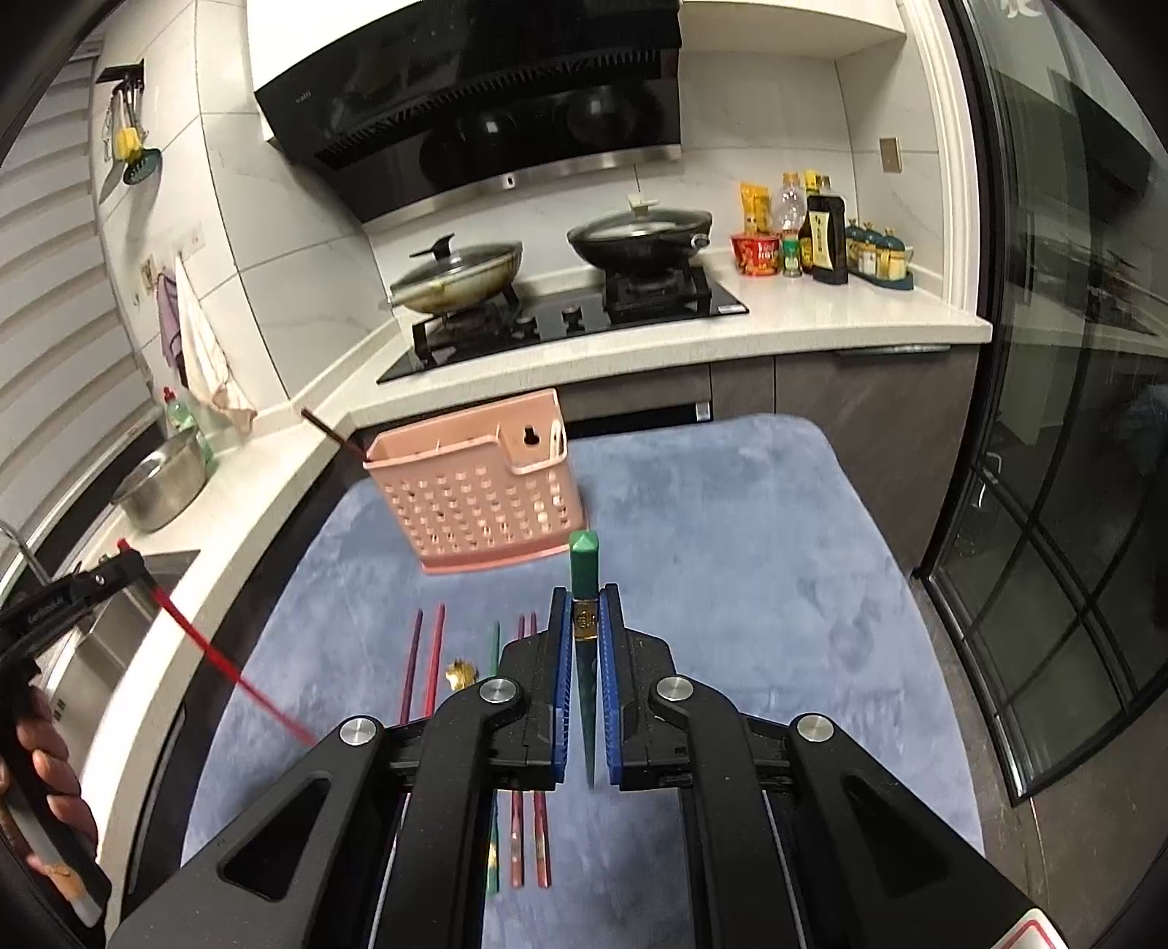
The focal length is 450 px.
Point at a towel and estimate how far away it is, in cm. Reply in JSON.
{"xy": [212, 383], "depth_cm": 65.9}
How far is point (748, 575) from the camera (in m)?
0.380
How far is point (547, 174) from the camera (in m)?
0.943
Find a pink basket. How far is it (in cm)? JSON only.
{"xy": [480, 485], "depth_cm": 39.6}
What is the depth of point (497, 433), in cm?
42.6
